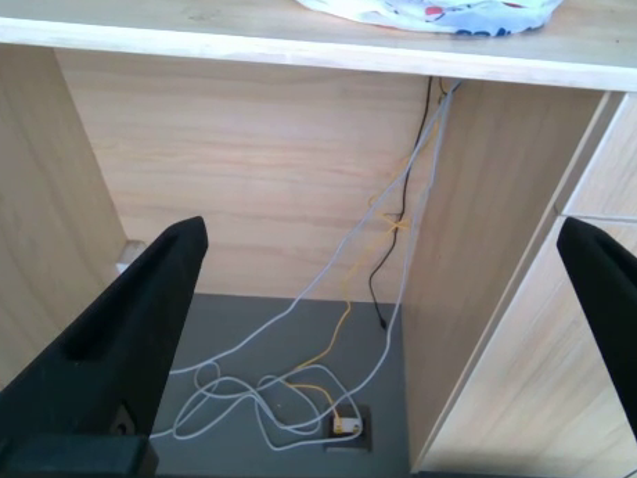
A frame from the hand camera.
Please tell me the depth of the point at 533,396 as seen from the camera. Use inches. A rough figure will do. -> 28 inches
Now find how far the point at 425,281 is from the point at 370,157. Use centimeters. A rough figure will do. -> 30 centimeters
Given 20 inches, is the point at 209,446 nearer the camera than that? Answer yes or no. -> No
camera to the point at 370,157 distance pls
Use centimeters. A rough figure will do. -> 102 centimeters
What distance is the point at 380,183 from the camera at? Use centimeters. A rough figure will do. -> 107 centimeters
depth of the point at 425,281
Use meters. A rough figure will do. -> 1.02 meters
